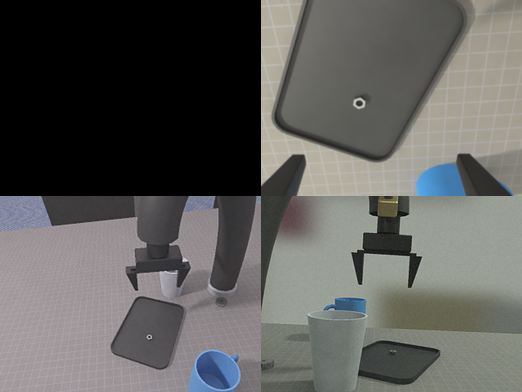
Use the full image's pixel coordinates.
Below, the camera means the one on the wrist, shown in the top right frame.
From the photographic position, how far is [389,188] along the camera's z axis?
37.0cm

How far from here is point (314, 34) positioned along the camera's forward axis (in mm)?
260

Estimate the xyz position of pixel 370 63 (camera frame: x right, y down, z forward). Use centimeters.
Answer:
(-2.3, -3.7, 27.8)

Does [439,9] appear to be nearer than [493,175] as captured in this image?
Yes

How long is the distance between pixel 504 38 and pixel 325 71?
0.194 m

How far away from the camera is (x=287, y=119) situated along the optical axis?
30.6 centimetres

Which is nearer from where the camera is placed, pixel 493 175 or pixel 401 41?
pixel 401 41

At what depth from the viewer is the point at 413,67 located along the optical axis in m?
0.283

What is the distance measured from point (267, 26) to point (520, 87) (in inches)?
11.25

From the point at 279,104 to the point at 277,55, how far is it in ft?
0.194

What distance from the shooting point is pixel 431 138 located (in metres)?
0.332

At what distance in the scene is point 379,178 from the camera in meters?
0.361

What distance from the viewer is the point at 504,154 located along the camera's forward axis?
350mm

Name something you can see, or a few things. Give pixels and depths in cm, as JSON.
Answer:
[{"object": "tray", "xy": [367, 65], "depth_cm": 27.9}, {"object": "nut", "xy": [359, 105], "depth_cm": 29.7}]

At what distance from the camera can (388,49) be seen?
272 mm

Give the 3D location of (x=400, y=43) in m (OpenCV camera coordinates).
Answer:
(0.009, -0.057, 0.269)

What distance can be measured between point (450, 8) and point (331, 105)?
167 mm
